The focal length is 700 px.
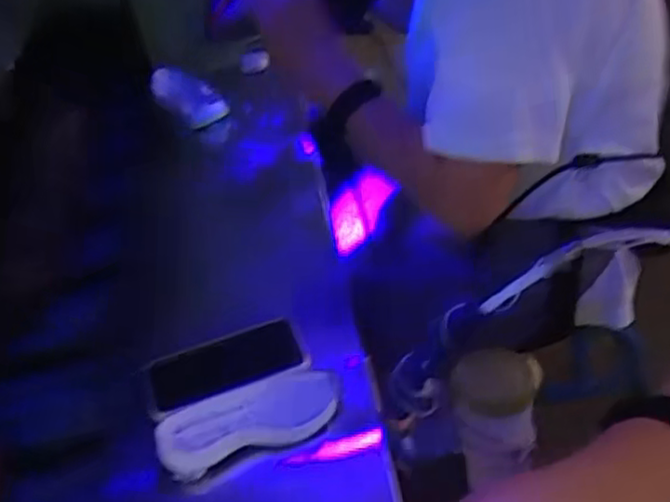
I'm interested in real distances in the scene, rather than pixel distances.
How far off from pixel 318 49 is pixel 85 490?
0.670 metres

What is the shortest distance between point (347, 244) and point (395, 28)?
339 mm

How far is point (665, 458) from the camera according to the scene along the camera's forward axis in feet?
1.114

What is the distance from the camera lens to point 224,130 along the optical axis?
45.21 inches

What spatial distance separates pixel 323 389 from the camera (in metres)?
0.642

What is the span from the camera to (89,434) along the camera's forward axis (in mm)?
748

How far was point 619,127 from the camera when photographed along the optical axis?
0.693 metres

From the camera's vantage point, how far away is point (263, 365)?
74.0 centimetres

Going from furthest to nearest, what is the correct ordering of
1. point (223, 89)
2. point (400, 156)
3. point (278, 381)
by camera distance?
point (223, 89) → point (400, 156) → point (278, 381)

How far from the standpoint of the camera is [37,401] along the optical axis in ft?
2.481

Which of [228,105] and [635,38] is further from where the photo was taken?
[228,105]

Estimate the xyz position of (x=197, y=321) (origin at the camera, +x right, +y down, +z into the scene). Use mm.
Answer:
(-215, 110, 1100)

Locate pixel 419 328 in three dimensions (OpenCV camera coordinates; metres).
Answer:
(0.104, 0.096, 0.865)

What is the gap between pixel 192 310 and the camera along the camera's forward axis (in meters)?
1.096

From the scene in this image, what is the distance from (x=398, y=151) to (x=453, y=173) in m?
0.068

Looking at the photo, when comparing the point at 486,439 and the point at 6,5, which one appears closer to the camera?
the point at 486,439

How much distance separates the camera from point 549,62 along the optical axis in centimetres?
65.8

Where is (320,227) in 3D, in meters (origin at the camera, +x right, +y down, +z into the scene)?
(-0.022, -0.037, 1.082)

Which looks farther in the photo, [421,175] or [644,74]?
[421,175]

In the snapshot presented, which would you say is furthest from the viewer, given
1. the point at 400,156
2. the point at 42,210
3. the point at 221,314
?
the point at 221,314

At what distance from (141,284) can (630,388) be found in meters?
0.726

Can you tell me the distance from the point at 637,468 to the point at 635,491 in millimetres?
13

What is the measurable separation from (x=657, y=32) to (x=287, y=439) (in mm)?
531
